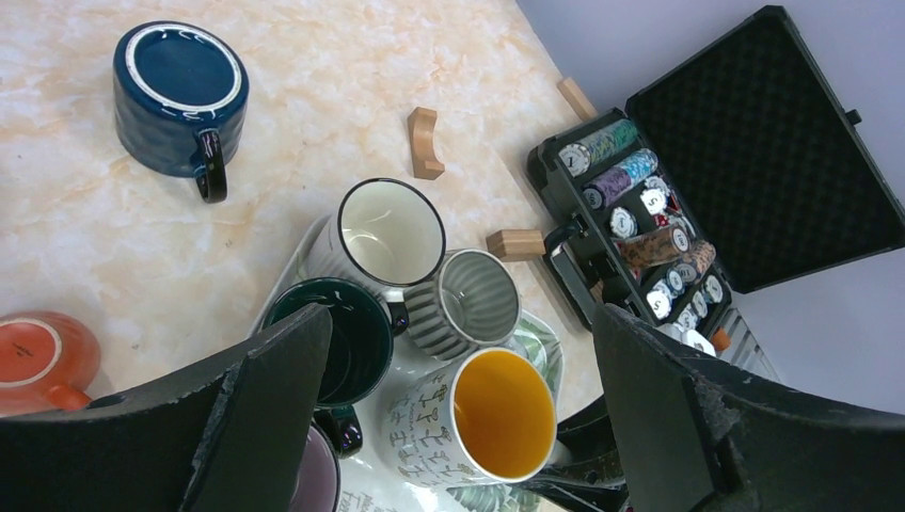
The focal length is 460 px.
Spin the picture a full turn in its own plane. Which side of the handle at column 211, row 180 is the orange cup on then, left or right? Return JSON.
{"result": "left"}
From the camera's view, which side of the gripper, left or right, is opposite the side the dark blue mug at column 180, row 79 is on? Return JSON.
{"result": "right"}
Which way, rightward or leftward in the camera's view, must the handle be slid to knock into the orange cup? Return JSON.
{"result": "leftward"}
